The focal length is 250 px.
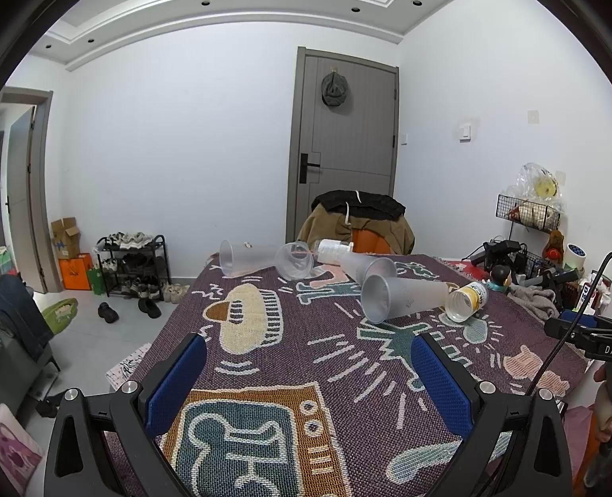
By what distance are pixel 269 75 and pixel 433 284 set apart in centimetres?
185.6

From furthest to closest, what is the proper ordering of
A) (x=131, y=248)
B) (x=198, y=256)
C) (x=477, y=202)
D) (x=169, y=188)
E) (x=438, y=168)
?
(x=198, y=256), (x=169, y=188), (x=131, y=248), (x=438, y=168), (x=477, y=202)

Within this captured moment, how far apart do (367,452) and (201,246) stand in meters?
1.926

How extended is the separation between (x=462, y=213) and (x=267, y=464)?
1390 mm

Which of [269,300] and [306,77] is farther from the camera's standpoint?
[306,77]

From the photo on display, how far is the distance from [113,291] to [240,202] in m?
1.383

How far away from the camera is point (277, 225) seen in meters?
1.903

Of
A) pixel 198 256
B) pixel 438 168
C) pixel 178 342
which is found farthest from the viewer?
pixel 198 256

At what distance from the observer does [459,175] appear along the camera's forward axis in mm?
1149

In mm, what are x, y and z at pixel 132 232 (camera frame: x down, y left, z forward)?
(-158, 1477, 1706)

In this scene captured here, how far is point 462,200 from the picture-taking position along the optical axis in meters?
1.135

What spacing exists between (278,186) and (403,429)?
1776 millimetres

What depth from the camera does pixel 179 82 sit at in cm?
141.4

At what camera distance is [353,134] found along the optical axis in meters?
1.758

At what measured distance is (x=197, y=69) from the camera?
1.406 metres

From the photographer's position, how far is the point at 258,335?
35.3cm

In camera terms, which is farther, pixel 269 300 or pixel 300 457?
pixel 269 300

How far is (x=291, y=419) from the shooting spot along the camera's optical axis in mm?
213

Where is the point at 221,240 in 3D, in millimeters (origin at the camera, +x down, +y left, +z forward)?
(-68, 675, 1870)

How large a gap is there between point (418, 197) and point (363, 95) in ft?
3.050

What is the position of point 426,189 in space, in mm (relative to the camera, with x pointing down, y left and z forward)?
(-406, -809, 1477)

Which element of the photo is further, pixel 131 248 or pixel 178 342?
pixel 131 248

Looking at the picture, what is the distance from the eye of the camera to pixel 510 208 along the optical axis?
2.367 feet
